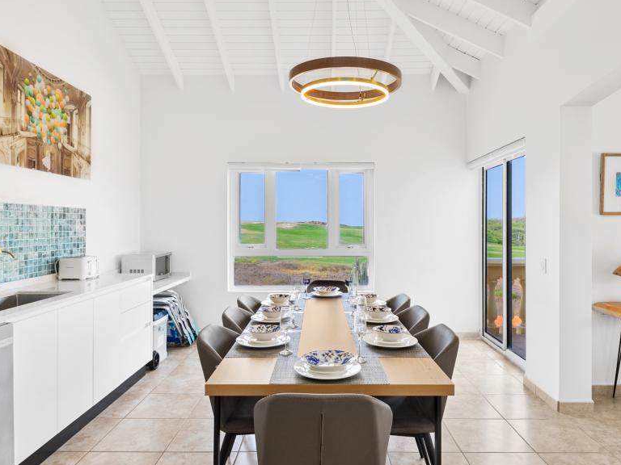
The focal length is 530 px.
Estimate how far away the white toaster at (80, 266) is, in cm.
421.5
